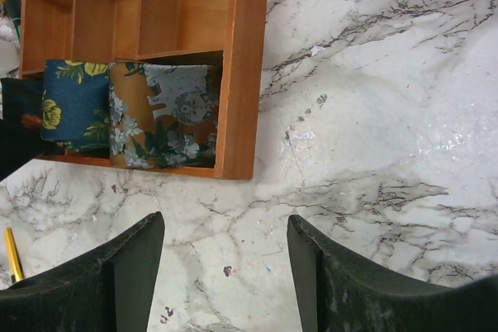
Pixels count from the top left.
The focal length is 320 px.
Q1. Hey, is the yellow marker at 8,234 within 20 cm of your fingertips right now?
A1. no

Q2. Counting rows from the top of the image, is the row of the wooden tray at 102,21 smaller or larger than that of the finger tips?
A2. smaller

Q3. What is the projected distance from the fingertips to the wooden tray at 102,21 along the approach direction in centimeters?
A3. 24.6 cm

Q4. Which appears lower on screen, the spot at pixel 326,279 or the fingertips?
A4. the spot at pixel 326,279

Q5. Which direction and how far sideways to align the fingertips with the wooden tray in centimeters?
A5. left: 12.6 cm

